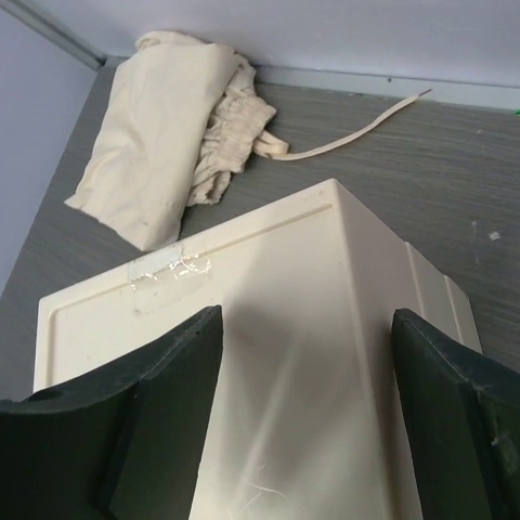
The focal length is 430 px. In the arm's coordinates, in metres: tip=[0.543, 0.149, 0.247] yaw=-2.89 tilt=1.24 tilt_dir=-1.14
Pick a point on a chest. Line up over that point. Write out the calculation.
Chest: at (296, 282)
Spot straight below the gripper: (305, 315)
Offset right in the image ~ 0.001 m
Offset up in the image ~ 0.010 m
Image right, in the arm's axes = (cos(yaw), sin(yaw)) = (cos(-2.89), sin(-2.89)) = (-0.969, -0.249)
Image up, in the arm's axes = (-sin(yaw), cos(yaw)) = (0.249, -0.969)
Move = offset right * image right + offset up * image up = 0.001 * (-0.969, -0.249) + 0.010 * (0.249, -0.969) = (0.002, -0.010) m
Target = tip + move = (0.543, 0.149) + (0.002, -0.010) = (0.545, 0.139) m
Distance to move = sqrt(0.002**2 + (-0.010)**2) = 0.010 m
Lined up before moving (within 0.02 m)? 0.010 < 0.02, so yes
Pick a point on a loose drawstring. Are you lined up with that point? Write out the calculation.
Loose drawstring: at (356, 135)
Spot straight below the gripper: (305, 315)
Offset right in the image ~ -0.059 m (as if seen from straight overhead; perspective puts the point's pixel right of the landing spot)
Offset up in the image ~ 0.228 m
Image right, in the arm's axes = (cos(yaw), sin(yaw)) = (cos(-2.89), sin(-2.89)) = (-0.969, -0.249)
Image up, in the arm's axes = (-sin(yaw), cos(yaw)) = (0.249, -0.969)
Move = offset right * image right + offset up * image up = -0.059 * (-0.969, -0.249) + 0.228 * (0.249, -0.969) = (0.114, -0.206) m
Target = tip + move = (0.543, 0.149) + (0.114, -0.206) = (0.657, -0.057) m
Distance to move = sqrt(0.114**2 + (-0.206)**2) = 0.235 m
Lined up (within 0.02 m)? 0.235 >= 0.02, so no
